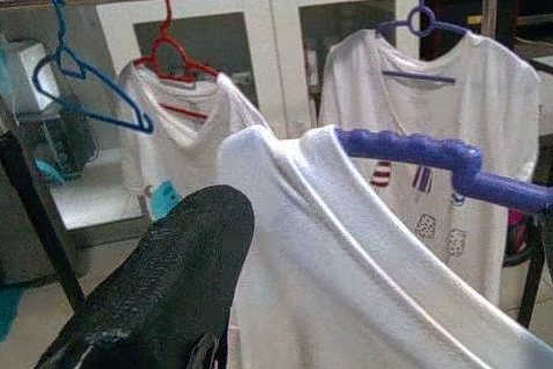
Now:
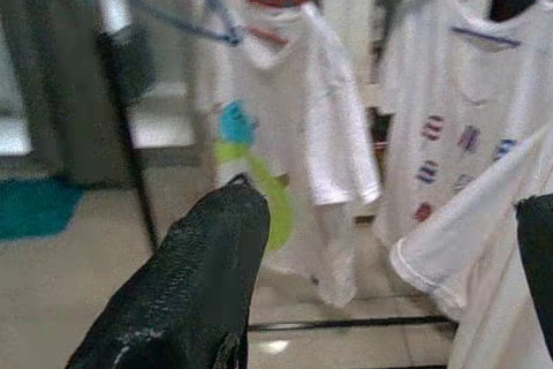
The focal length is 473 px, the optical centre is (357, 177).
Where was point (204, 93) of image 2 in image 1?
[133, 175]
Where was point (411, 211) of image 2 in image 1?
hidden
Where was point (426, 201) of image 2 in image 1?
hidden
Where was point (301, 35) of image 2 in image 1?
[220, 108]
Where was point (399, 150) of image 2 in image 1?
hidden
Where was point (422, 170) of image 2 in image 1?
hidden
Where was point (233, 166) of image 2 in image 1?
hidden
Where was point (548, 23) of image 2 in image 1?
[479, 57]
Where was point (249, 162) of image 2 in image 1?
hidden
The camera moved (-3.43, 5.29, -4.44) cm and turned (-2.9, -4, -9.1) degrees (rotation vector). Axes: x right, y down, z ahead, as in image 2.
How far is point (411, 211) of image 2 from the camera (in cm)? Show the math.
In image 1: hidden, so can't triangulate
Depth ~ 93.6 cm
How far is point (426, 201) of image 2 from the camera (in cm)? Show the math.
In image 1: hidden, so can't triangulate
Depth ~ 90.3 cm
